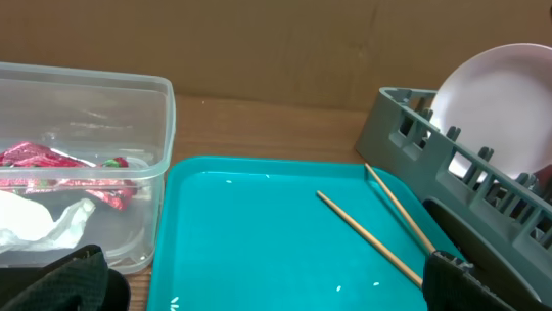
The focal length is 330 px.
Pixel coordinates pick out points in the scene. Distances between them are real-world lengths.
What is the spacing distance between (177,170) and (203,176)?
3.3 cm

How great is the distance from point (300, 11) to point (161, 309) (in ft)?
1.591

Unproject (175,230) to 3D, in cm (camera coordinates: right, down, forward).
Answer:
(-9.6, 7.1, 31.5)

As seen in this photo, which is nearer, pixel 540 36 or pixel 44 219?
pixel 44 219

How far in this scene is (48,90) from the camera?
33.6 cm

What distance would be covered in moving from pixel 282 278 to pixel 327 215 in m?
0.107

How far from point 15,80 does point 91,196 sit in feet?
0.609

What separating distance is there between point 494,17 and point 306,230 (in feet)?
1.901

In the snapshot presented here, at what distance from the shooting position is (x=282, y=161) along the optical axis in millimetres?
428

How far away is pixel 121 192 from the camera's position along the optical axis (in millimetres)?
237

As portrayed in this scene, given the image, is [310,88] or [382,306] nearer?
[382,306]

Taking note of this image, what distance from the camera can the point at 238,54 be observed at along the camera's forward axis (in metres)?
0.571

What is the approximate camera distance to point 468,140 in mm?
447

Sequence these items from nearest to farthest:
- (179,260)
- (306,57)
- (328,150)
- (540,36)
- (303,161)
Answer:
(179,260), (303,161), (328,150), (306,57), (540,36)

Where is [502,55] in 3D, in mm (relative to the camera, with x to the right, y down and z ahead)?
(292, -129, 429)

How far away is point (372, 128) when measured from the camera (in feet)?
1.656

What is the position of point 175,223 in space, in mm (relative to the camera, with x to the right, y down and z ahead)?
(-98, 66, 322)

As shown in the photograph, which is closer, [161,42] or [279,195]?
[279,195]

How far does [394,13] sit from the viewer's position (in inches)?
22.99

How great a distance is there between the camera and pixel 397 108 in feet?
1.510

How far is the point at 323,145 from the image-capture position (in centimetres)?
52.8

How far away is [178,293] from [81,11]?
18.02 inches

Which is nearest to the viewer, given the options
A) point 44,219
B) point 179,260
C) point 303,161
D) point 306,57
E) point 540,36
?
point 44,219
